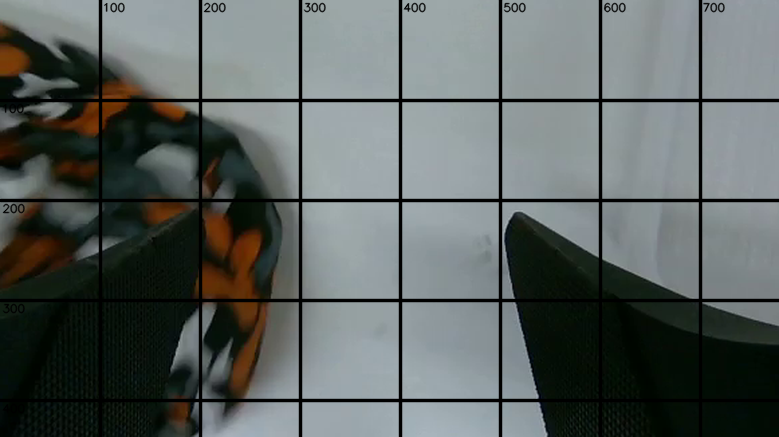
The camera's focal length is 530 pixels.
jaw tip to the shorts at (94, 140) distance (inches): 9.6
